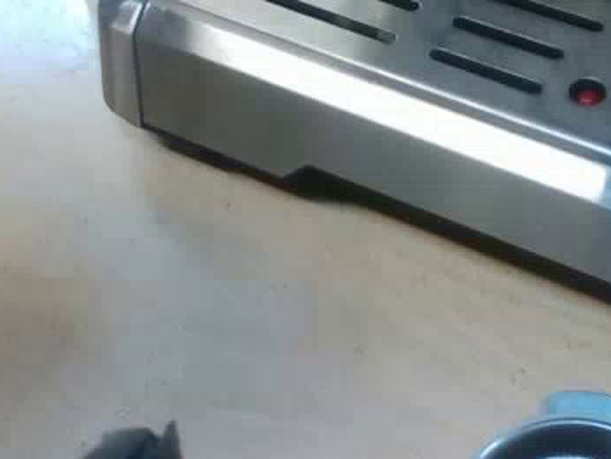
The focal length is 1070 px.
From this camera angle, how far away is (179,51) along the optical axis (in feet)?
1.12

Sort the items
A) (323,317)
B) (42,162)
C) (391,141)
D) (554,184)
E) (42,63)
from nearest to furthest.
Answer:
(554,184)
(391,141)
(323,317)
(42,162)
(42,63)

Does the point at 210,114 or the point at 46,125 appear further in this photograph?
the point at 46,125

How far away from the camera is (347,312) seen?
1.113ft

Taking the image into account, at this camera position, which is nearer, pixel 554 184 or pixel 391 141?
pixel 554 184

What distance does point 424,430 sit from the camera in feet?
1.02

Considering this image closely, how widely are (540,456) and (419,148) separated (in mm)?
107

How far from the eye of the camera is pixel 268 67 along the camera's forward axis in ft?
1.08

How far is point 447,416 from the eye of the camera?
1.029 ft

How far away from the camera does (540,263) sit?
0.34 m

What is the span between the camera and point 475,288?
33.9 cm

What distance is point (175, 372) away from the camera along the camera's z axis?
33.4 centimetres

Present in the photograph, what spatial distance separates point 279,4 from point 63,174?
0.10m

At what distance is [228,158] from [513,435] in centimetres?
18.1

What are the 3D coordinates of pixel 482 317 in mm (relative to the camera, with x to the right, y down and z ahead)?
(55, 28, 332)

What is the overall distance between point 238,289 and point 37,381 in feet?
0.22

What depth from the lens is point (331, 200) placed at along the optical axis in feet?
1.20

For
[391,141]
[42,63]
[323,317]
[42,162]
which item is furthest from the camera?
[42,63]

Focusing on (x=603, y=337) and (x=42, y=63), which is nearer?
(x=603, y=337)

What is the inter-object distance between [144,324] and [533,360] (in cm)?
12.3

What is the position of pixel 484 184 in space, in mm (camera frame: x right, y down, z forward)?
(51, -13, 306)

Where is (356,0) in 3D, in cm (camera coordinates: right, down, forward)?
(1.6, -7.2, 33.9)
